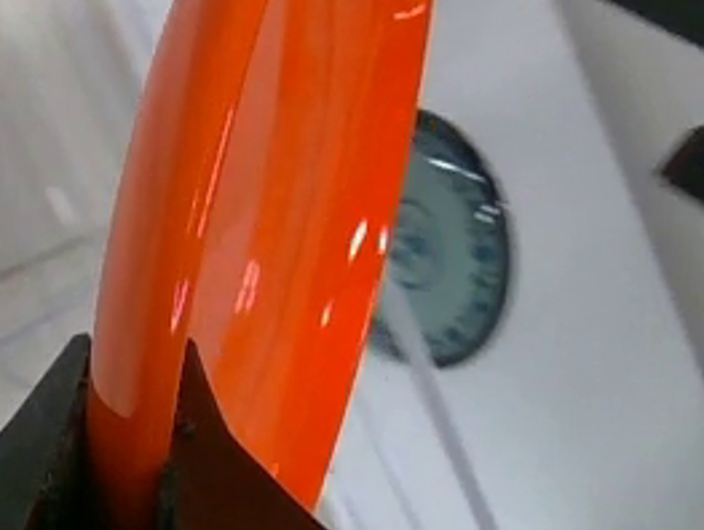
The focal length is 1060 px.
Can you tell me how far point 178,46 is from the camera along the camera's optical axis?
105 mm

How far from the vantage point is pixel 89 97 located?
0.457 m

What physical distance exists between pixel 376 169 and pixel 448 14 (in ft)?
1.579

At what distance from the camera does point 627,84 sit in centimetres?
77.8

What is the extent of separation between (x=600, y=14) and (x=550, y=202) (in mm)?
148

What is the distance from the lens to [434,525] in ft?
1.976

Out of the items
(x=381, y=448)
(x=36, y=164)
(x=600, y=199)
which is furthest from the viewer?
(x=600, y=199)

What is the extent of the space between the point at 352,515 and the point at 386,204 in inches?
14.42

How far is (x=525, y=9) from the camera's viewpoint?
2.419 feet

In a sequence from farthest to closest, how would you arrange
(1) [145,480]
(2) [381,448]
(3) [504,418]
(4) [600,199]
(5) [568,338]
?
(4) [600,199] > (5) [568,338] > (3) [504,418] > (2) [381,448] > (1) [145,480]

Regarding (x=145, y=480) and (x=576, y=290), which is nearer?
(x=145, y=480)

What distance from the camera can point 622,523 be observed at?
72.3cm

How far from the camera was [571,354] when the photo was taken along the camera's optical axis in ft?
2.336

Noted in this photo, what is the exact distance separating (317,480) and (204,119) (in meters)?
0.126

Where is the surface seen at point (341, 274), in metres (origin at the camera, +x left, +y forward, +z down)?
(0.003, 0.219, 0.002)

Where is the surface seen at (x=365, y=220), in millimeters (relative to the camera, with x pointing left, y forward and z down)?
(-2, 221, -9)

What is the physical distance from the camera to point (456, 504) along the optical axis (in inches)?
24.31

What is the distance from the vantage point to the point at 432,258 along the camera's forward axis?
0.630 metres

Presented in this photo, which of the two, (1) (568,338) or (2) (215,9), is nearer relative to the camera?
(2) (215,9)

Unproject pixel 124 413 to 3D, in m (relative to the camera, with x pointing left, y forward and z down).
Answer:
(0.023, 0.104, 0.015)

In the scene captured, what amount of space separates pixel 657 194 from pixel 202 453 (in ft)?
2.422
